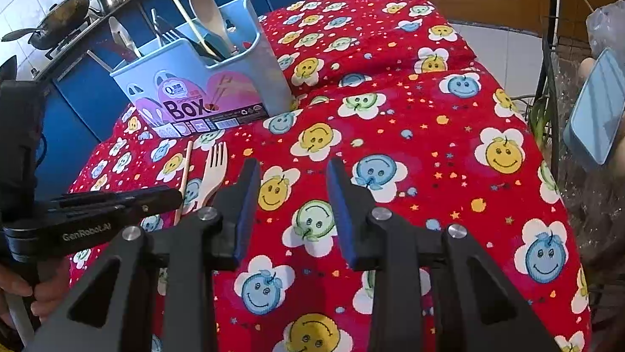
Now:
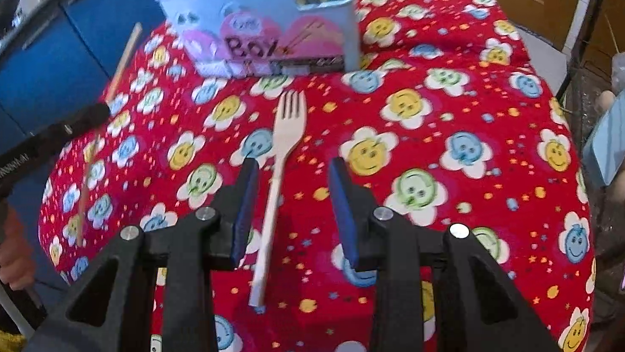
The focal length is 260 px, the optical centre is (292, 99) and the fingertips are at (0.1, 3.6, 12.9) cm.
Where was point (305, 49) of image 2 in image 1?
[226, 103]
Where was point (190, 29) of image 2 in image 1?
[139, 99]
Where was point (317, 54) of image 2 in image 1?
[238, 105]
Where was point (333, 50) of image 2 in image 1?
[250, 100]
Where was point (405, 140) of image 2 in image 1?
[309, 173]
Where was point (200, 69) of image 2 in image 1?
[158, 132]
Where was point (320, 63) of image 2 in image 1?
[244, 113]
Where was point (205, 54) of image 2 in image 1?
[155, 118]
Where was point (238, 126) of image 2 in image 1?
[179, 177]
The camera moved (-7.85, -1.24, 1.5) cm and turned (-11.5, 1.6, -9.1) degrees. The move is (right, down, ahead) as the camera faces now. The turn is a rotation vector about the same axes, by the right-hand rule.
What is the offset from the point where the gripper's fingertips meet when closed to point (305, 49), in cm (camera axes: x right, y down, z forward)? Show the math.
Match in image 1: (226, 103)
Lens distortion: small
Without the rotation = (226, 103) rotated by (11.5, -1.6, 9.1) degrees = (221, 39)
Disparity in x = 221 - 305 = -84 px
Pixels from centre = 221 - 292 = -71 px
Depth = (focal length * move right - pixels from centre * move ahead) / disparity = (260 * (-7.85) - (-71) * 1.5) / (-84) = (-2041 - (-106.5)) / (-84) = -1934.5 / (-84) = 23.0 cm
Right of the camera = (x - centre x) * depth / focal length = (305 - 292) * 23.0 / 260 = 1.1 cm
Down from the camera = (y - centre y) * depth / focal length = (49 - 99) * 23.0 / 260 = -4.4 cm
Offset = (right, down, depth) - fingertips = (1.1, -4.4, 23.0) - (0.1, 3.6, 12.9) = (1.0, -8.0, 10.1) cm
Is that point where the fingertips would close? no
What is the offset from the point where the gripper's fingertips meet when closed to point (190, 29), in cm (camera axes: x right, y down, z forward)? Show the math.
Match in image 1: (139, 99)
Lens distortion: too large to triangulate
Depth ≈ 23.6 cm
Right of the camera ≈ -10.0 cm
Down from the camera ≈ -6.8 cm
Offset = (right, down, depth) - fingertips = (-10.0, -6.8, 23.6) - (0.1, 3.6, 12.9) = (-10.1, -10.4, 10.7) cm
Is that point where the fingertips would close? no
